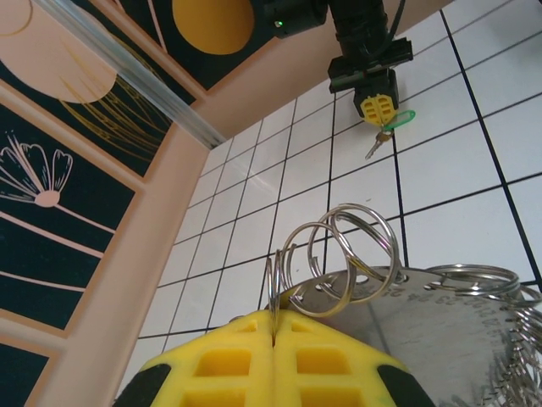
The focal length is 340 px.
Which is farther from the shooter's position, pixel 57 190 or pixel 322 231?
pixel 57 190

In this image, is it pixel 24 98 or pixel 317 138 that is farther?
pixel 24 98

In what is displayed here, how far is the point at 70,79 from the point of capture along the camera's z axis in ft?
2.33

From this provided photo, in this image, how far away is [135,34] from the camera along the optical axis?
0.76 meters

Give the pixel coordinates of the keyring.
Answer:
(339,254)

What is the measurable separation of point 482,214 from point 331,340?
0.995 ft

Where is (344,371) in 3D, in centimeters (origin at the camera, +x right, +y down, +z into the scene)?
(1.5, 3.4, 6.9)

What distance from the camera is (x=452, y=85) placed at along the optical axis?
432mm

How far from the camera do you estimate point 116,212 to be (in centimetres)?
69.6

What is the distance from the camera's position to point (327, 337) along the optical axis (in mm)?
74

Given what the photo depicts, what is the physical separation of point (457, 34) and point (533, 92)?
0.19 m

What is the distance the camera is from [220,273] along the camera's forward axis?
545mm

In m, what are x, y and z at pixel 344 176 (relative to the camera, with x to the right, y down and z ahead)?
(0.106, -0.040, 0.475)

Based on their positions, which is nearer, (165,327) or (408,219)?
(408,219)

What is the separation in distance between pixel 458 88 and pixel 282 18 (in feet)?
0.78

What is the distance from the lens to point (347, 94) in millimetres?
595

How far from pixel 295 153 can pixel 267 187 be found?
79mm

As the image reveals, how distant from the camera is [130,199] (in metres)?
0.73
